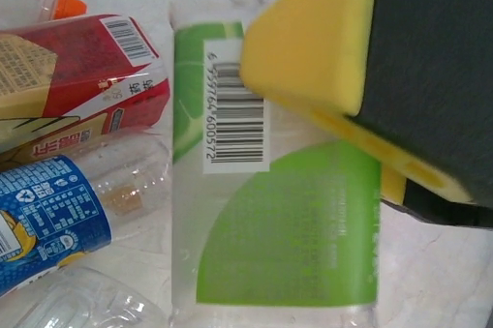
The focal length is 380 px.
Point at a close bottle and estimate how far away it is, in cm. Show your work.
Location: (64, 205)
Endpoints: (52, 157), (94, 250)
Size in pixels = sqrt((94 - 52)**2 + (250 - 157)**2) = 102 px
Physical size ~ 5.3 cm
Distance from the camera = focal length * physical size / size in pixels = 380 * 5.3 / 102 = 19.7 cm
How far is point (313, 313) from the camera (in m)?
0.087
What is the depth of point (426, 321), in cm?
38.9
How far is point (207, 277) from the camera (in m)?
0.088
